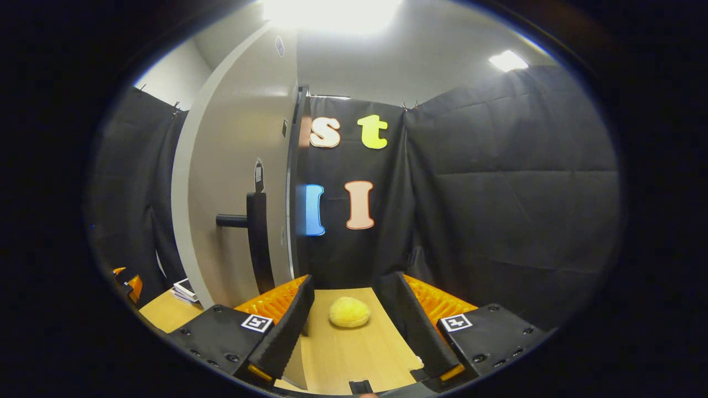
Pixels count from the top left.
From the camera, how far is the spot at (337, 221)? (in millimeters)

987

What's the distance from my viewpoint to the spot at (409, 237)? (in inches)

40.1

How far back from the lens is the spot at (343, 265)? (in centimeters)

98.8

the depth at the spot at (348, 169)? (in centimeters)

101.2

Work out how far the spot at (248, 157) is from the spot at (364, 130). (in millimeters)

1002

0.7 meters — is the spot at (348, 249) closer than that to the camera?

nope

